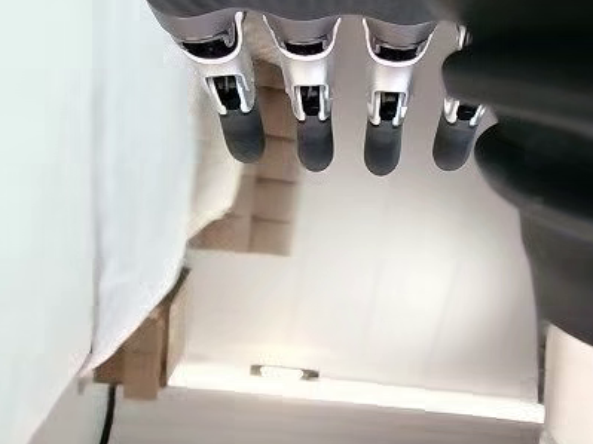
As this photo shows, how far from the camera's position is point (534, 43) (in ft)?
0.182

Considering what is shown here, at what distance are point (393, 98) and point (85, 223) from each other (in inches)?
30.89

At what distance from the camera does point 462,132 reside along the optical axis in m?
0.148

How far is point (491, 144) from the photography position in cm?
7.0

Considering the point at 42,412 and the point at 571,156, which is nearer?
the point at 571,156

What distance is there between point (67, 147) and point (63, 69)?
0.361 ft

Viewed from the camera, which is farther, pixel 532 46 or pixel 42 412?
pixel 42 412

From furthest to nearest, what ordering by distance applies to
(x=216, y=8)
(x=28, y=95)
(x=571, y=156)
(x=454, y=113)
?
(x=28, y=95), (x=454, y=113), (x=216, y=8), (x=571, y=156)

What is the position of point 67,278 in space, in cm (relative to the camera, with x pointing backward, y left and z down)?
(-81.0, 37.7, 9.6)

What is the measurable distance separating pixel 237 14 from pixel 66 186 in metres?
0.718

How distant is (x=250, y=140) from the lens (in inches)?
6.81

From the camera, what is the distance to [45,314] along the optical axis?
75.4 cm

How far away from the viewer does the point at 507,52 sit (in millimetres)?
59

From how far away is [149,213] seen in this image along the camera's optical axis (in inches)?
43.34

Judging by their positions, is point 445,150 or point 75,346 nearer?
point 445,150

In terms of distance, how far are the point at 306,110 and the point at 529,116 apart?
11.6 centimetres

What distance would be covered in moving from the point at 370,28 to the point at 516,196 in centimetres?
7.3

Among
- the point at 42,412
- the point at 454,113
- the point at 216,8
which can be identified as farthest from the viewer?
the point at 42,412

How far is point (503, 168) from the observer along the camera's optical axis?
66 mm

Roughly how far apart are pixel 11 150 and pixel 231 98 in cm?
55.7

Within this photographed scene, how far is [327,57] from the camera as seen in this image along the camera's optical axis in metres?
0.151

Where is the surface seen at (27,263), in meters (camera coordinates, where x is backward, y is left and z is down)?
(-0.681, 0.368, 0.060)

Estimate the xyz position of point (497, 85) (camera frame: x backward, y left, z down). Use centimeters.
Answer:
(-6.1, -2.7, -1.8)
